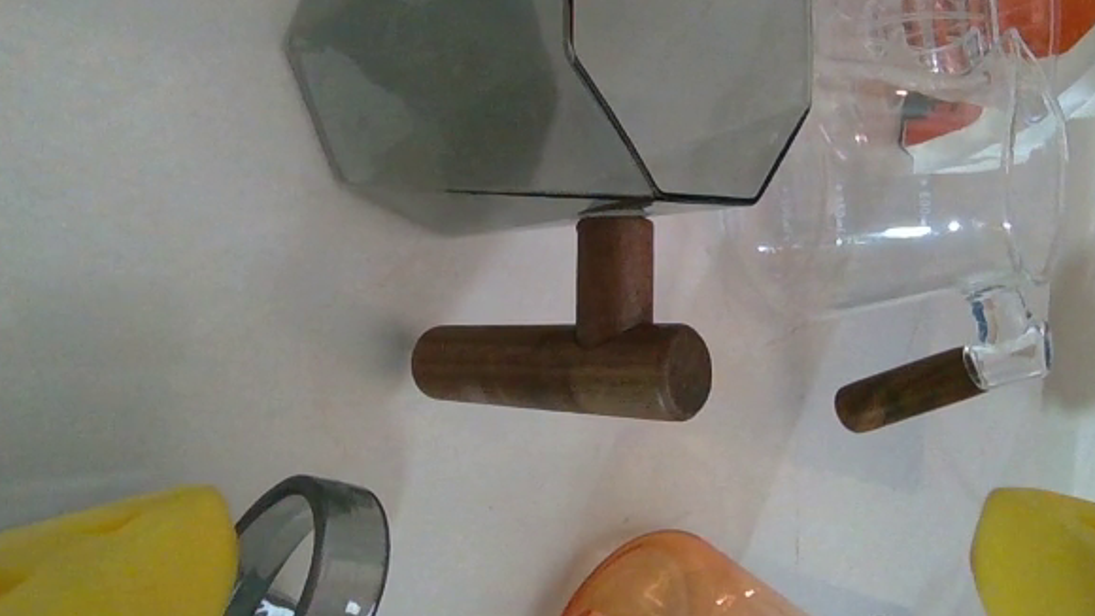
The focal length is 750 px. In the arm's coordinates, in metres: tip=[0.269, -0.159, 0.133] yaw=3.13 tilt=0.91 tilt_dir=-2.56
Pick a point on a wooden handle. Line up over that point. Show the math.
Wooden handle: pixel (933, 382)
Where the gripper would land: (239, 403)
Gap right in the image ~ 0.243 m
Gap up in the image ~ -0.020 m, ignoring height (the point only appears above the landing spot because of the viewpoint)
Image right, in the arm's axes = (cos(yaw), sin(yaw)) = (cos(3.13), sin(3.13)) = (-1.000, 0.012)
Image up, in the arm's axes = (-sin(yaw), cos(yaw)) = (-0.012, -1.000)
Move = gap right * image right + gap up * image up = 0.243 * (-1.000, 0.012) + (-0.020) * (-0.012, -1.000) = (-0.243, 0.023) m
Target = tip + move = (0.269, -0.159) + (-0.243, 0.023) = (0.026, -0.136) m
Length of the move = sqrt((-0.243)**2 + 0.023**2) = 0.244 m
Lined up before moving (within 0.02 m)? 0.244 >= 0.02, so no
